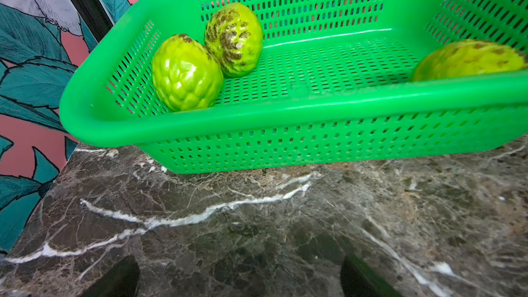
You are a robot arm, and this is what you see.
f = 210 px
### What's the left-right separation from the fingertips to the green basket near [327, 103]?
4.6 cm right

### What's the left-right separation from the fingertips to the fruit near [188, 78]?
4.6 cm left

### Which one, up or down in the camera frame, makes the tool point straight at the green basket near [327, 103]?
Up

### What vertical offset, in the gripper frame, lies between the fruit near [188, 78] and the gripper's approach axis?
5.4 cm up

